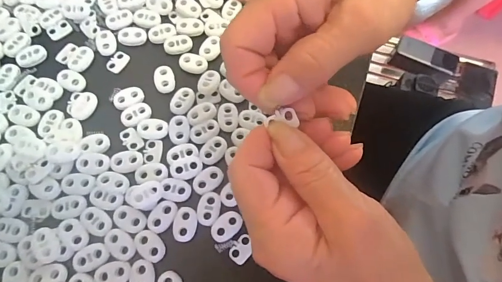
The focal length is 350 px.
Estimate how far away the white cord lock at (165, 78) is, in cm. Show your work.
Endpoints: (164, 65), (164, 93)
Real span ≈ 2.2 cm
Span in pixels = 93 - 65 = 28 px
Distance = focal length · real span / span in pixels = 350 · 2.2 / 28 = 27.5 cm
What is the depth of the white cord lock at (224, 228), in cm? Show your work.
Endpoints: (239, 214), (213, 239)
Real span ≈ 2.4 cm
Span in pixels = √((239 - 213)² + (239 - 214)²) = 36 px
Distance = focal length · real span / span in pixels = 350 · 2.4 / 36 = 23.3 cm
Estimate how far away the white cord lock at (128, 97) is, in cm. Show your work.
Endpoints: (113, 103), (142, 91)
Real span ≈ 2.4 cm
Span in pixels = √((142 - 113)² + (103 - 91)²) = 31 px
Distance = focal length · real span / span in pixels = 350 · 2.4 / 31 = 27.1 cm
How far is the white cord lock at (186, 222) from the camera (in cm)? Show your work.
Endpoints: (185, 206), (185, 242)
Real span ≈ 2.4 cm
Span in pixels = 242 - 206 = 36 px
Distance = focal length · real span / span in pixels = 350 · 2.4 / 36 = 23.3 cm
